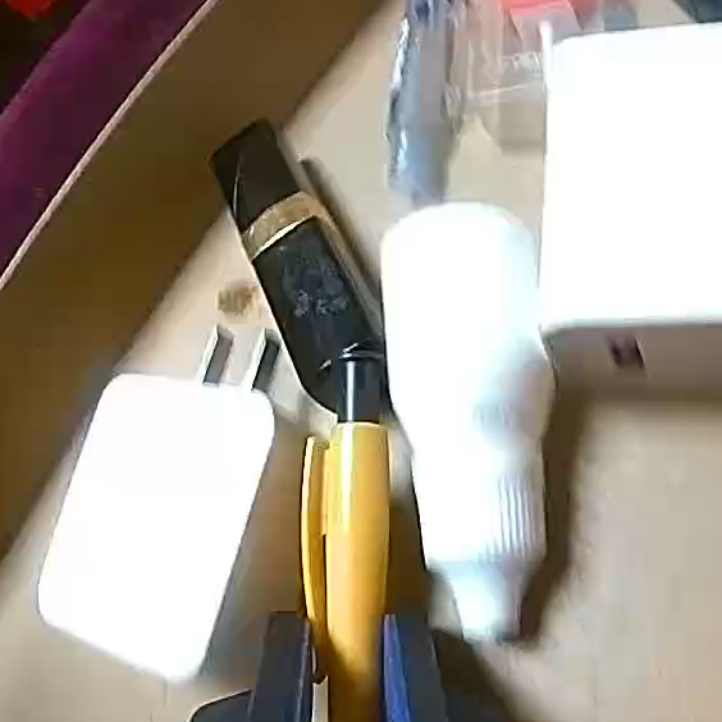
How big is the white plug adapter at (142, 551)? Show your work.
True span ≈ 4.7 cm
Edges: (110, 657), (195, 382)
Span in pixels = sqrt((195 - 110)^2 + (657 - 382)^2) = 288 px
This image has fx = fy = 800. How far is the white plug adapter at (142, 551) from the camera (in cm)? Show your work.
Depth = focal length * true span / span in pixels = 800 * 4.7 / 288 = 13.1 cm
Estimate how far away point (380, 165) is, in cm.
15.7
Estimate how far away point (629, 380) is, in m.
0.11
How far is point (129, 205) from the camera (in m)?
0.15
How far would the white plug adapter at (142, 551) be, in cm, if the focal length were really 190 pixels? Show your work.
Depth = focal length * true span / span in pixels = 190 * 4.7 / 288 = 3.1 cm
